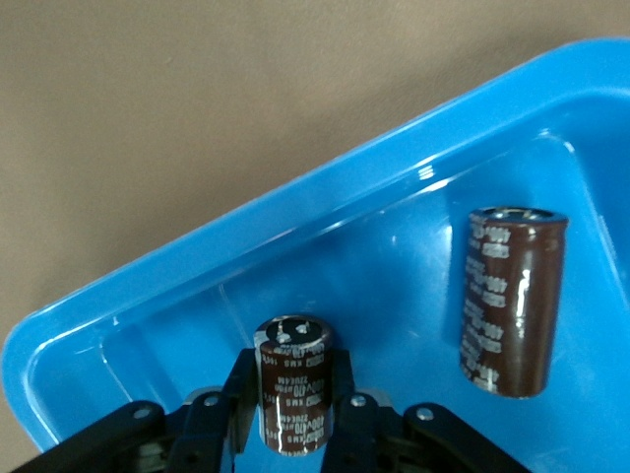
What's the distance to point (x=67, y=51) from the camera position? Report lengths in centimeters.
14.8cm
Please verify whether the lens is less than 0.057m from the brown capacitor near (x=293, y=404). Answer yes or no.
no
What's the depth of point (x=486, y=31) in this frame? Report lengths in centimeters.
13.0cm
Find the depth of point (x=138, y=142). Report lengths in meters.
0.154m
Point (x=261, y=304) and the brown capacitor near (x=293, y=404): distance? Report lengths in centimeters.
4.3cm
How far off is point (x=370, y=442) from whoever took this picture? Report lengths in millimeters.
91mm
